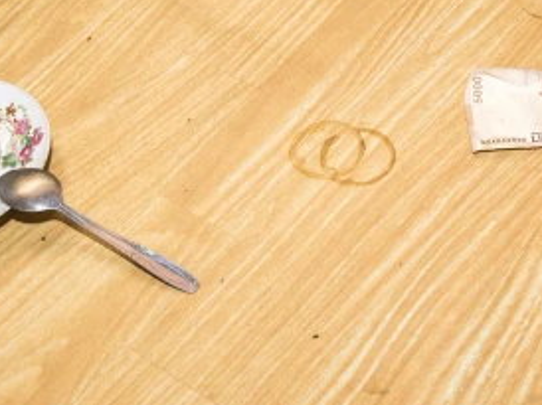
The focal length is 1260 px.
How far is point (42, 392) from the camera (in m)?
0.607
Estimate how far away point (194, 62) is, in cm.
74.9
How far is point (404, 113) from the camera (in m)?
0.716
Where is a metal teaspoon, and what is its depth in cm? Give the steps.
Position in the image: (54, 200)
Edge pixels: (6, 172), (196, 291)
Size in pixels = sqrt((196 - 6)^2 + (291 - 172)^2) = 224 px
Physical size: about 11.8 cm
Distance from the camera = focal length * physical size / size in pixels = 1260 * 11.8 / 224 = 66.4 cm
